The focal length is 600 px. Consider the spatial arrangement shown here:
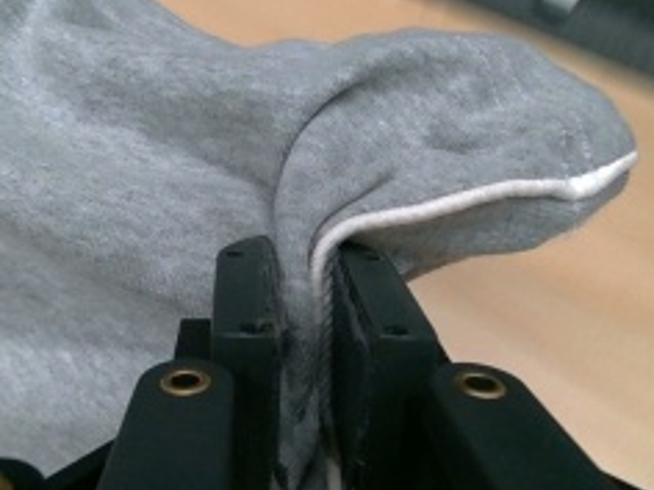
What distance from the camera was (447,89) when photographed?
113mm

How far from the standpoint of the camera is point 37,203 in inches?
4.90

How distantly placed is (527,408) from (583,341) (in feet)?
0.718

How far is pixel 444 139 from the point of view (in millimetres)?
109

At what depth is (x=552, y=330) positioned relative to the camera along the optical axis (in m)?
0.271

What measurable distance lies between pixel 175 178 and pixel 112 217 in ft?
0.052

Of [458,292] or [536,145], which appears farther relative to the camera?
[458,292]

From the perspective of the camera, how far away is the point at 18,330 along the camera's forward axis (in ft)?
0.422

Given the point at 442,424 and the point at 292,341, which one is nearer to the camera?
the point at 442,424

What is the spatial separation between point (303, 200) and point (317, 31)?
0.274m

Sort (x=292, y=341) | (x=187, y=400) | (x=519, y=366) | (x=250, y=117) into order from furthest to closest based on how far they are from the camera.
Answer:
(x=519, y=366) > (x=250, y=117) > (x=292, y=341) > (x=187, y=400)

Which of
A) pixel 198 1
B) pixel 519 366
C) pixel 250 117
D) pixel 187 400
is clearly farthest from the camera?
pixel 198 1

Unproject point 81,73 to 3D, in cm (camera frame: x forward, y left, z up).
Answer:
(13.3, 5.6, 3.9)

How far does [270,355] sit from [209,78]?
6.9 centimetres

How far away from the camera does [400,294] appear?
0.086 meters

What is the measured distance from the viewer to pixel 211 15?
354 mm

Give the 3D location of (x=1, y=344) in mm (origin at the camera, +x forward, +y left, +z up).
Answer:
(127, 74, -23)

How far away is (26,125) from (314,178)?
0.237ft

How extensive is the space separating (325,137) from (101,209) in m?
0.050

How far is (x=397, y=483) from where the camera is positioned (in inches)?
3.17

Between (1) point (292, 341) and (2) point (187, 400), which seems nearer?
(2) point (187, 400)

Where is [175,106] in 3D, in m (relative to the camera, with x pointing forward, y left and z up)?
(0.125, 0.032, 0.029)

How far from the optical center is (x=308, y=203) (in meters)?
0.105
